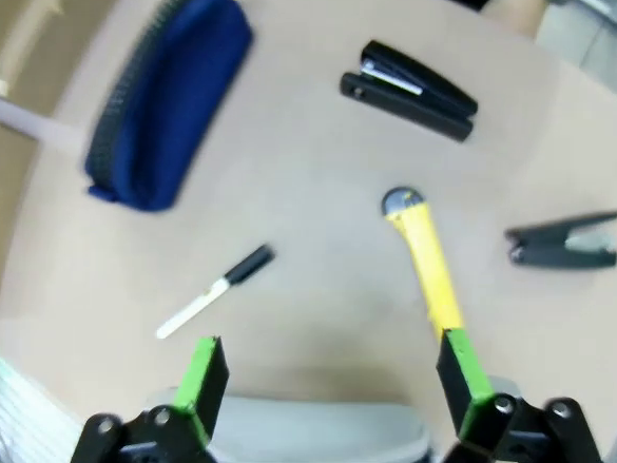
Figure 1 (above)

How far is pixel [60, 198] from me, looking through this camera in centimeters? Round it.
37 centimetres
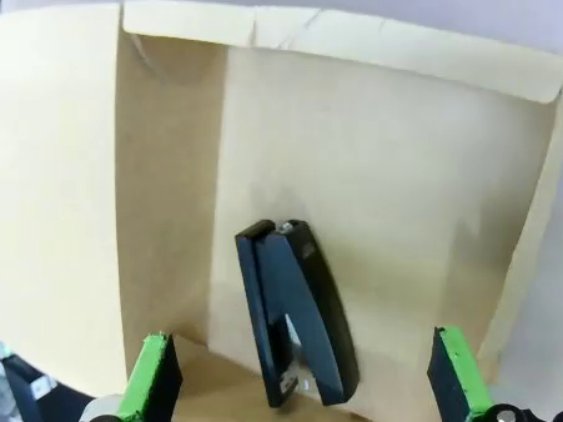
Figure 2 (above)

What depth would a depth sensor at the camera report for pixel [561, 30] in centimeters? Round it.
17 centimetres
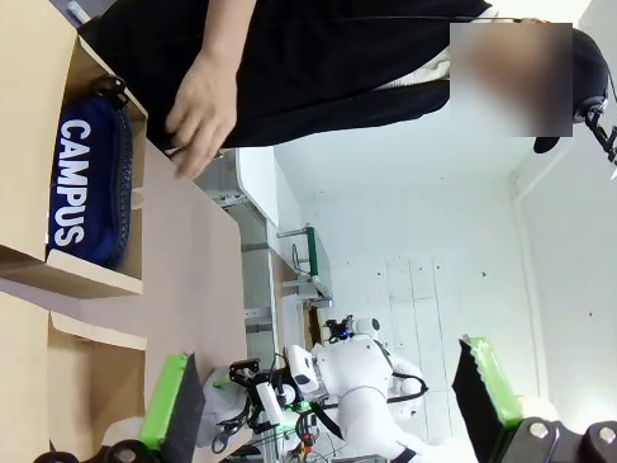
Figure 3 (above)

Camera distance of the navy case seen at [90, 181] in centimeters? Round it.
46 centimetres
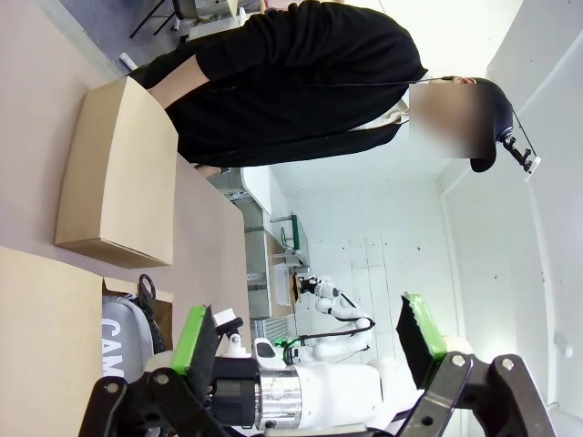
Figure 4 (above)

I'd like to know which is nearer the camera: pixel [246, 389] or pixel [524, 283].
pixel [246, 389]
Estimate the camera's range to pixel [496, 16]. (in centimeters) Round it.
185 centimetres
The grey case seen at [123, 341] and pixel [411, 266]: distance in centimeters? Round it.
337 centimetres
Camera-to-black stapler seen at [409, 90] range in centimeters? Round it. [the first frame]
31 centimetres
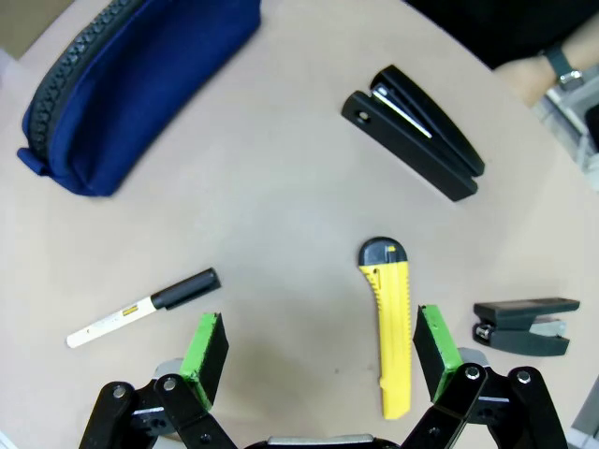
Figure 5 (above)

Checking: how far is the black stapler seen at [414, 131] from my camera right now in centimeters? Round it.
24 centimetres
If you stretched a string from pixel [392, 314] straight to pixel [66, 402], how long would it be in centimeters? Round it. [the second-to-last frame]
336 centimetres
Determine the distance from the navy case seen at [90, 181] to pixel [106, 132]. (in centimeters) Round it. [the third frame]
6 centimetres
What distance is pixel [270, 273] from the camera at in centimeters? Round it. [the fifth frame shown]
24 centimetres
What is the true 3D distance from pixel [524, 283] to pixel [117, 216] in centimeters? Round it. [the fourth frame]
278 centimetres
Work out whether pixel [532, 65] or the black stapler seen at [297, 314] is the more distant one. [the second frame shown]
the black stapler seen at [297, 314]
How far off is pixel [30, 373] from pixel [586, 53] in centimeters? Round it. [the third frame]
90 centimetres
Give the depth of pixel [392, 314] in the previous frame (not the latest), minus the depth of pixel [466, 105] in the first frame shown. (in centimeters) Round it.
293 centimetres
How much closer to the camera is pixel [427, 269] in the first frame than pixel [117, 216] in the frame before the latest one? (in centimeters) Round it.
5 centimetres
